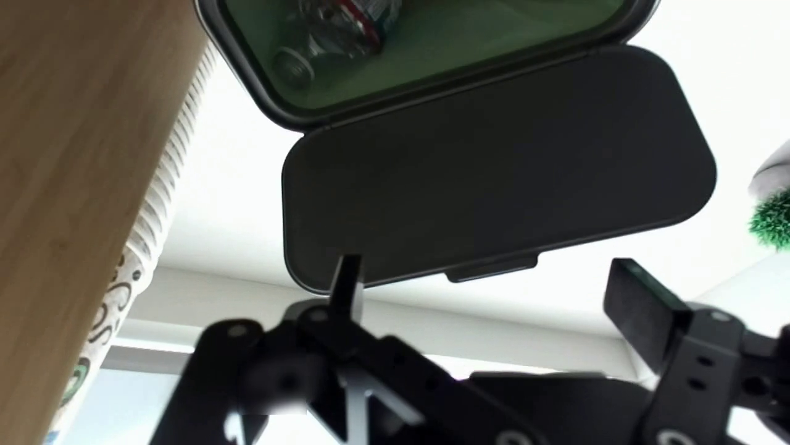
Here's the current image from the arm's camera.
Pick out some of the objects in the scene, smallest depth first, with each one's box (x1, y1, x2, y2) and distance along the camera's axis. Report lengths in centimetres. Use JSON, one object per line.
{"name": "black rectangular bin", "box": [198, 0, 716, 293], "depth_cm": 24.3}
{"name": "crushed plastic bottle", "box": [272, 0, 402, 89], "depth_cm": 28.8}

